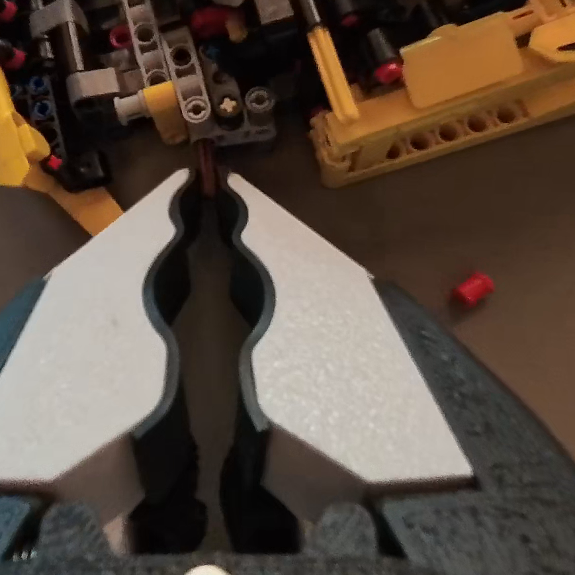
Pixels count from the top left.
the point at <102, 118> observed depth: 13.5 cm
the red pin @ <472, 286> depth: 14.7 cm
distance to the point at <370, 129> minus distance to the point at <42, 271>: -2.9 cm
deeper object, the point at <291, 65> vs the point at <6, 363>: The point at <291, 65>
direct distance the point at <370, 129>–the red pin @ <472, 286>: 5.2 cm
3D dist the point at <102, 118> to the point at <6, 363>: 8.3 cm
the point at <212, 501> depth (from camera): 14.3 cm
